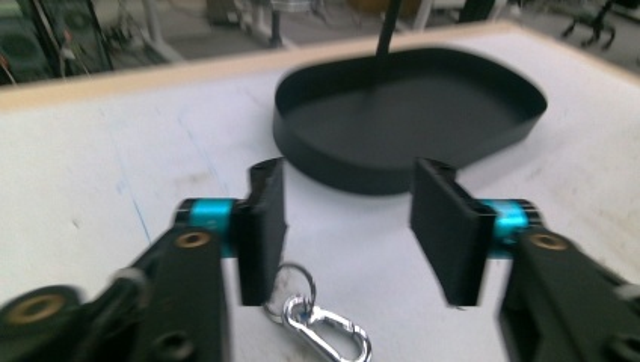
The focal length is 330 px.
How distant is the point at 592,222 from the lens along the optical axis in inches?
10.05

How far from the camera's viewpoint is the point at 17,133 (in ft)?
0.776

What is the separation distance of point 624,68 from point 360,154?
324.9 cm

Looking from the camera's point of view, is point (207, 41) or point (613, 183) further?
point (207, 41)

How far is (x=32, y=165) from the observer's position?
0.218m

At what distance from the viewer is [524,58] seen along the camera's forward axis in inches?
19.51

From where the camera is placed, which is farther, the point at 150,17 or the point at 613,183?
the point at 150,17

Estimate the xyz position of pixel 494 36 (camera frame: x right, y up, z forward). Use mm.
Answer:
(292, 242, 545)

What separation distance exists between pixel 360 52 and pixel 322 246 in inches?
12.78

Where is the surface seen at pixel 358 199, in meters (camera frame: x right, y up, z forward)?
(0.028, -0.014, 0.237)

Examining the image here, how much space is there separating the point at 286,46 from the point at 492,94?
158.9 centimetres

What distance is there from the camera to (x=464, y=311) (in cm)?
18.7

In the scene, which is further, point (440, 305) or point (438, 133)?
point (438, 133)

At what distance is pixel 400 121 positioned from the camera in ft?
1.046

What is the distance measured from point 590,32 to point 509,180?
370.6 centimetres

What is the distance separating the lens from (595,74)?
1.597 ft

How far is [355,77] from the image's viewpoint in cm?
34.3
